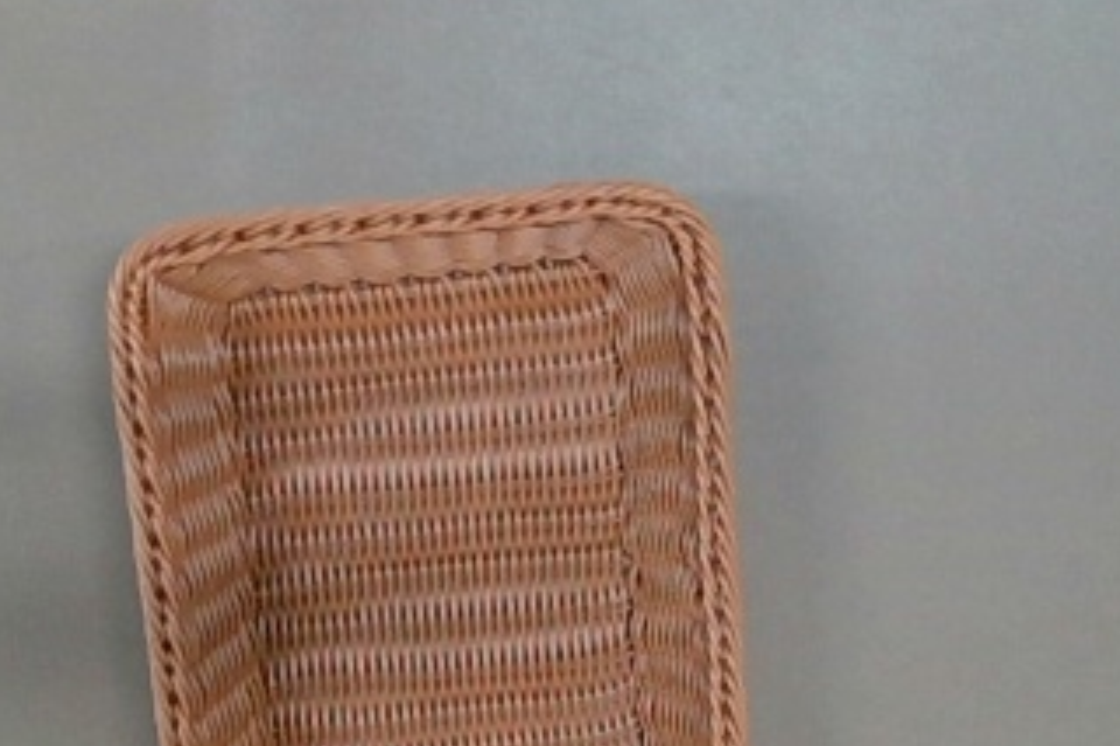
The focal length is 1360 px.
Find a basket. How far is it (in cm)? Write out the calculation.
Location: (421, 429)
Endpoints: (149, 624), (731, 572)
Size in the image = √((731 - 149)² + (624 - 572)²) = 584 px
Actual size ≈ 24.0 cm
Distance = focal length × actual size / size in the image = 1360 × 24.0 / 584 = 55.9 cm
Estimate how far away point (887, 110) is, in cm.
58.4
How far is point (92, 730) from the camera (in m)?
0.62
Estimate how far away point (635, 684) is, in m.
0.62
